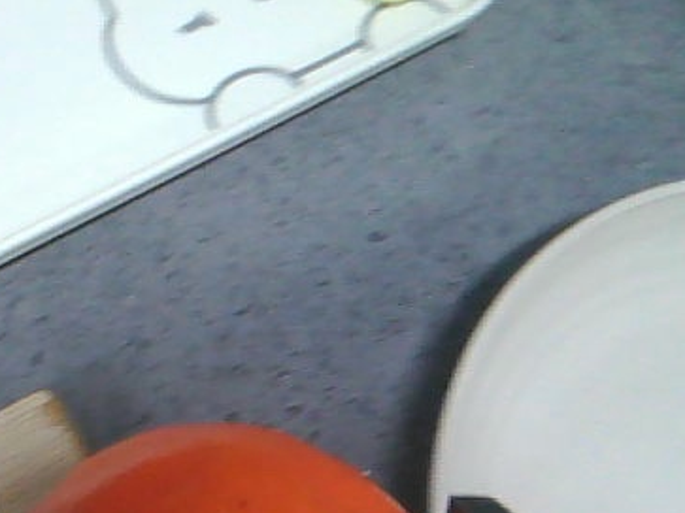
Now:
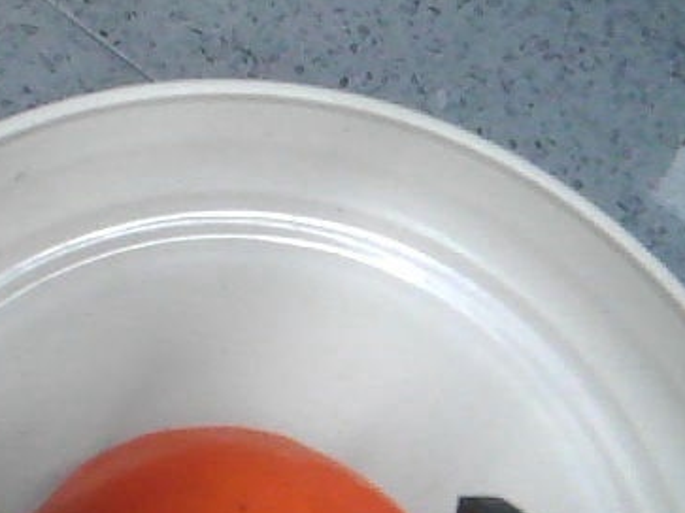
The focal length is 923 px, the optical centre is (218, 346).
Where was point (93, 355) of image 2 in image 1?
[675, 349]
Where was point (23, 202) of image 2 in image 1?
[674, 233]
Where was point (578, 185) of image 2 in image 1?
out of view
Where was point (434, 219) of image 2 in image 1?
out of view
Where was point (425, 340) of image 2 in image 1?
out of view
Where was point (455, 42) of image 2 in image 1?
out of view
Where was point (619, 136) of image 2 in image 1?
out of view
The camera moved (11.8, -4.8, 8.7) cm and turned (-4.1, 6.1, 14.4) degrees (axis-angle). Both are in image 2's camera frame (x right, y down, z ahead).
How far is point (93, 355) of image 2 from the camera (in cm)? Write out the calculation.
Match in image 1: (675, 349)
Lens distortion: small
Without the rotation = (675, 349) rotated by (4.1, -6.1, -14.4) degrees = (541, 187)
Shift in x = 541 − 93 = 448 px
Pixels from centre = 541 − 218 = 323 px
Depth = (focal length × move right − pixels from centre × move ahead) / shift = (923 × 11.8 − 323 × 8.7) / 448 = (10891.4 − 2810.1) / 448 = 8081.3 / 448 = 18.0 cm
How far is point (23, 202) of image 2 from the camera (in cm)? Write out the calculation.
Match in image 1: (674, 233)
Lens distortion: small
Without the rotation = (674, 233) rotated by (4.1, -6.1, -14.4) degrees = (516, 77)
Shift in x = 516 − 23 = 493 px
Pixels from centre = 516 − 218 = 298 px
Depth = (focal length × move right − pixels from centre × move ahead) / shift = (923 × 11.8 − 298 × 8.7) / 493 = (10891.4 − 2592.6) / 493 = 8298.8 / 493 = 16.8 cm
